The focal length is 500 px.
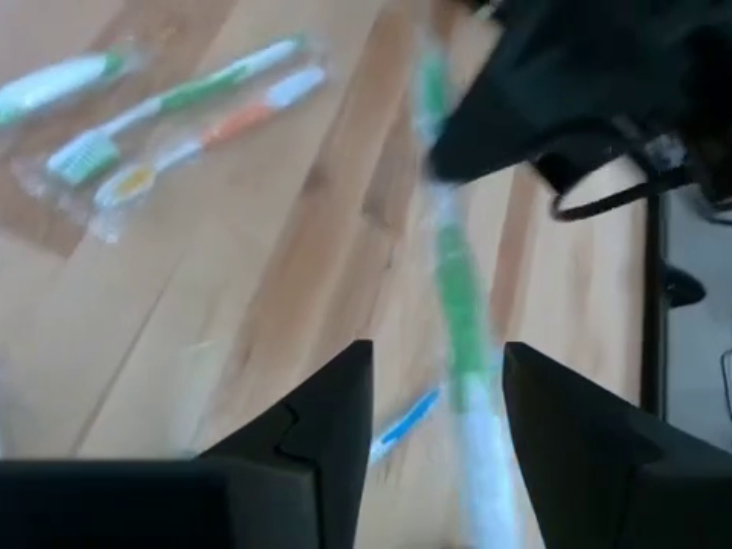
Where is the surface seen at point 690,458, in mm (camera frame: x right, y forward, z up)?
(39, 56, -22)

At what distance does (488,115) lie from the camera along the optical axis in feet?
0.541

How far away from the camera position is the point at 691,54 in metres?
0.168

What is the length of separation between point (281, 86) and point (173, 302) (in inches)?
6.14

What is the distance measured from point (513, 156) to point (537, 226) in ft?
0.979

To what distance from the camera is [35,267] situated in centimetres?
23.0

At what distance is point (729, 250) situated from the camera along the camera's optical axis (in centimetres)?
301.4

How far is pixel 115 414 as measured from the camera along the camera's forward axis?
0.763 feet

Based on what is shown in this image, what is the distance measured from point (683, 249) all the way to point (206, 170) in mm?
3000

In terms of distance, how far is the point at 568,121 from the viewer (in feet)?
0.560

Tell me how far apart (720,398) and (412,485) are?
9.486ft

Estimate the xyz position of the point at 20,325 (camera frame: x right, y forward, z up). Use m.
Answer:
(-0.150, 0.221, -0.022)

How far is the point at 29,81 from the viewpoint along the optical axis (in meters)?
0.239

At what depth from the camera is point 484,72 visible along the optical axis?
0.165 m

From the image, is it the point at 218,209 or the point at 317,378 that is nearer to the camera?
the point at 317,378

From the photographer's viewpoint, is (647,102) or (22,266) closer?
(647,102)

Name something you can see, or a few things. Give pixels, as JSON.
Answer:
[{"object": "toothbrush", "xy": [452, 290]}]

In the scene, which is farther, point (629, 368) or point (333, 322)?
point (629, 368)
